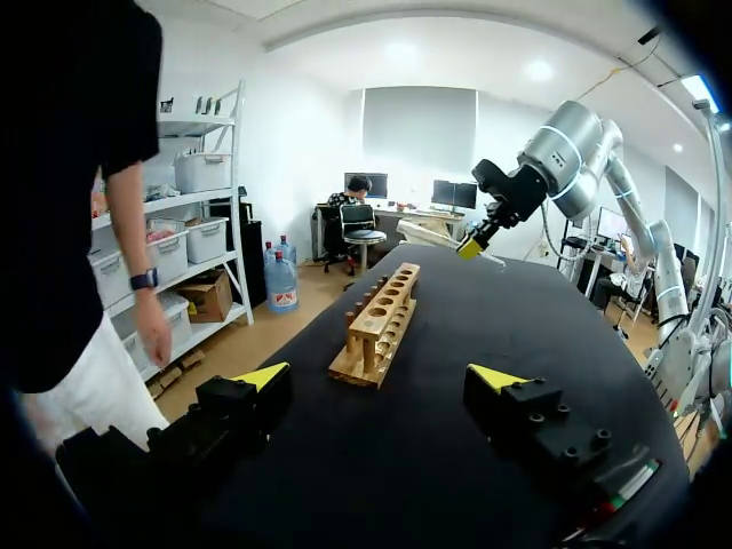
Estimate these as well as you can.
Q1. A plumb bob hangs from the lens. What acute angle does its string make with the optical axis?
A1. 70°

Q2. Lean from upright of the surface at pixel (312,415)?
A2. 90°

